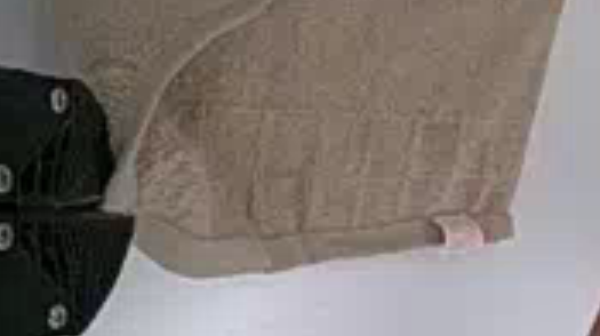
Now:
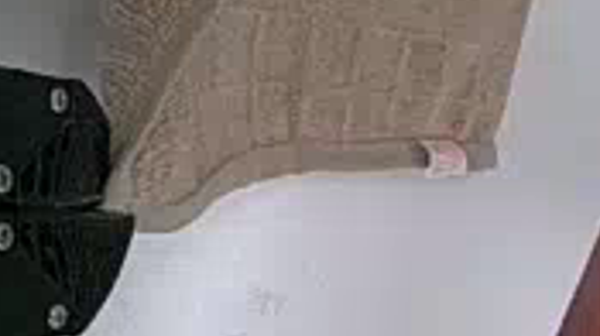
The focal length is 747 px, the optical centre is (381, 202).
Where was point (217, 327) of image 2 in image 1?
out of view
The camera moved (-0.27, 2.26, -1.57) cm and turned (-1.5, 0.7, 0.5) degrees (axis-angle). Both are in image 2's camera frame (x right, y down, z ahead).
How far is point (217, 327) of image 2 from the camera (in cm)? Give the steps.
Match in image 1: out of view, so can't triangulate
Depth ≈ 35.7 cm
